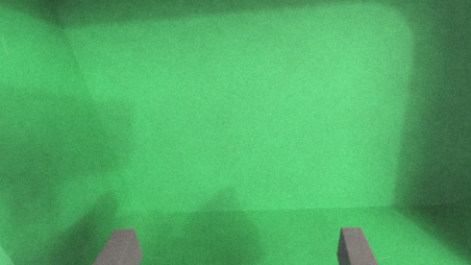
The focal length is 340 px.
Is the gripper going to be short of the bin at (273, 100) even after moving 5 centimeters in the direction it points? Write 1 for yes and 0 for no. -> 1
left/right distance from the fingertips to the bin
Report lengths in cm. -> right by 1.4 centimeters
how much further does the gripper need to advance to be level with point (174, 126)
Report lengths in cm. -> 8.8 centimeters
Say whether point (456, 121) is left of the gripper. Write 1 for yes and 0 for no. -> 0
